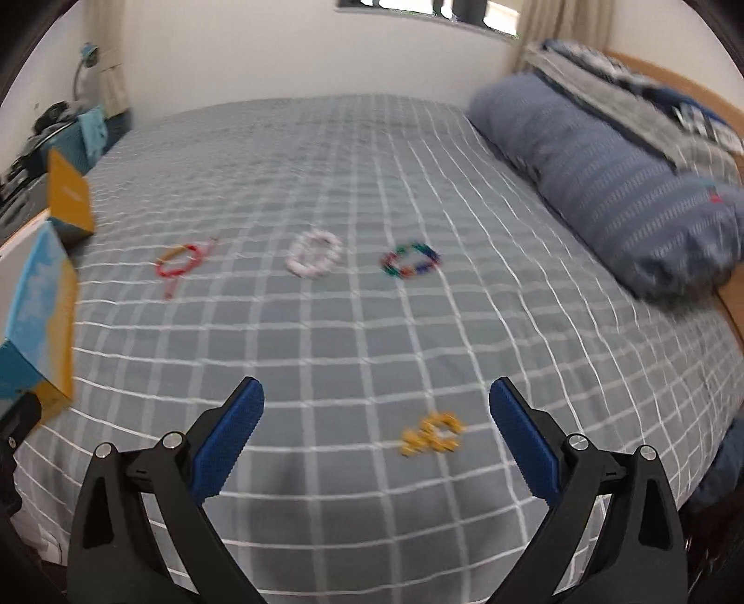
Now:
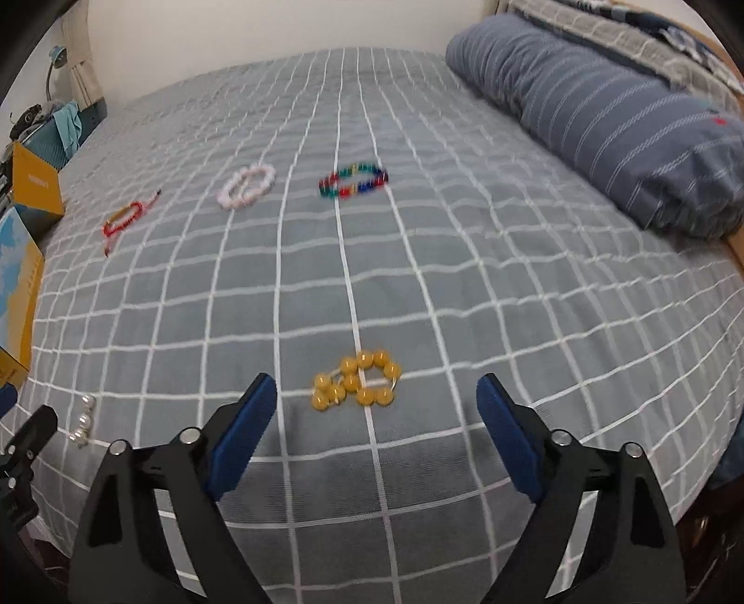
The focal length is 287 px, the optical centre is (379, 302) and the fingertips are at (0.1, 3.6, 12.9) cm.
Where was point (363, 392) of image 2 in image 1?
[437, 442]
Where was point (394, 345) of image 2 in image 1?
[456, 407]
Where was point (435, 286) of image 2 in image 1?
[483, 363]
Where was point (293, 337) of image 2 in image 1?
[385, 402]
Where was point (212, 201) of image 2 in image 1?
[281, 264]
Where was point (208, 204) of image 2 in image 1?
[277, 266]
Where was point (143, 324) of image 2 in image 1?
[232, 381]
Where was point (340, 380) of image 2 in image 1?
[421, 434]
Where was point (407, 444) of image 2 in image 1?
[469, 476]
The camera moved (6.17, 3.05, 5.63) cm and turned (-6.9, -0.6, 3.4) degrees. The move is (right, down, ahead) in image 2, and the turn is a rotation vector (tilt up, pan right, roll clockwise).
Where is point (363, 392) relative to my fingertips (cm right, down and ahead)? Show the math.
Match in image 1: (437, 442)
Lens distortion: too large to triangulate
Estimated depth ~ 15.0 cm
Right of the camera ~ -0.9 cm
Down from the camera ~ 4.9 cm
From the fingertips = (right, down, depth) - fingertips = (-0.9, 4.9, 15.0) - (0.1, 3.6, 12.9) = (-1.0, 1.3, 2.1) cm
Between the fingers? no
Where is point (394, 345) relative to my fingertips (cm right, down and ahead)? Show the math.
Match in image 1: (456, 407)
Lens distortion: too large to triangulate
Estimated depth ~ 16.9 cm
Right of the camera = (x - centre x) * depth / focal length = (394 - 379) * 16.9 / 287 = 0.9 cm
Down from the camera = (y - centre y) * depth / focal length = (345 - 302) * 16.9 / 287 = 2.5 cm
From the fingertips = (right, down, depth) - fingertips = (0.9, 2.5, 16.9) - (0.1, 3.6, 12.9) = (0.8, -1.1, 4.0) cm
Between the fingers? no
